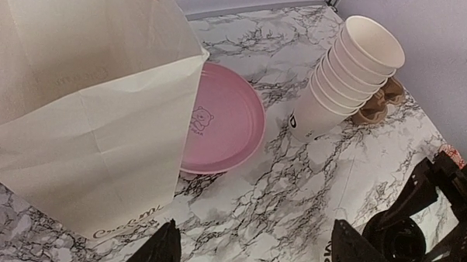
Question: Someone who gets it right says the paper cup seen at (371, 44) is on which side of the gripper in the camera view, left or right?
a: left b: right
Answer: b

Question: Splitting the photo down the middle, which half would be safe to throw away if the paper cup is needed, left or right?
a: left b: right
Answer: a

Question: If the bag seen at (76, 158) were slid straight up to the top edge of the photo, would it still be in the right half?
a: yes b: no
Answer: b

